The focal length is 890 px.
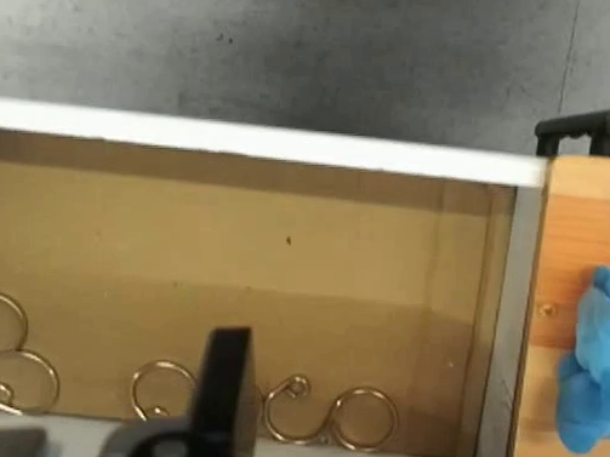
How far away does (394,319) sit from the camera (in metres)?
0.47

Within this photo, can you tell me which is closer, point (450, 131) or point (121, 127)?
point (121, 127)

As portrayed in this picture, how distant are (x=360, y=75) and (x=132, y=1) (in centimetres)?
26.6

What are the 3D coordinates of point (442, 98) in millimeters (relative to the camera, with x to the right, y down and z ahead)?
(152, -144, 984)

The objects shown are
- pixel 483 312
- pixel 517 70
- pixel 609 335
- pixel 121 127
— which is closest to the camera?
pixel 609 335

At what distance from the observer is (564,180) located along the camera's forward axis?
1.165 ft

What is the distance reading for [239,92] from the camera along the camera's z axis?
3.310ft

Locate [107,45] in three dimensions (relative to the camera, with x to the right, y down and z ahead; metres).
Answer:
(-0.219, -0.204, 1.019)

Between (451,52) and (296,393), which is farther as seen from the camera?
(451,52)

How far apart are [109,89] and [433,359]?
0.67 m

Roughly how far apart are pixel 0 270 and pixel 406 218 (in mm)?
223

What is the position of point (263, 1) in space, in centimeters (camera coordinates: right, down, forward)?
(-4.4, -24.9, 99.5)

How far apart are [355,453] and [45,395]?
6.85 inches

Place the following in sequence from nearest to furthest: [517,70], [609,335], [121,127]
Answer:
[609,335]
[121,127]
[517,70]

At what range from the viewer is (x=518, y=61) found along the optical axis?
0.97 meters

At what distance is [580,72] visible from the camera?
963mm

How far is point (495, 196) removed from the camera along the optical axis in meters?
0.44

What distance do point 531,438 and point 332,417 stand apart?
139 millimetres

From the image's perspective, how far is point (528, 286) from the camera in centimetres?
38.0

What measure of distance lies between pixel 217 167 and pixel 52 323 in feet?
0.42

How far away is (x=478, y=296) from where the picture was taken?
1.484ft

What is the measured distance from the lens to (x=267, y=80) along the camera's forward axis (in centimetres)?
100.4

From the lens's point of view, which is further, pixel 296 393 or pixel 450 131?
pixel 450 131
